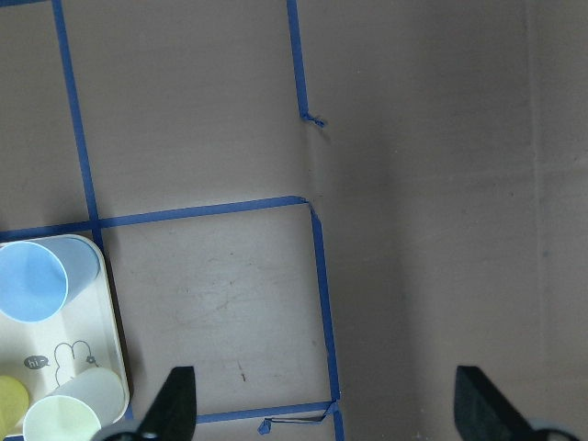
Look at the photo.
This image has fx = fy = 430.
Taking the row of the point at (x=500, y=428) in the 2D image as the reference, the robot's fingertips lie above it.
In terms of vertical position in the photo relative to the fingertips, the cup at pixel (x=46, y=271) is further up.
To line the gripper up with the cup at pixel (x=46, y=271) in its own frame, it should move 285 millimeters left and 30 millimeters down.
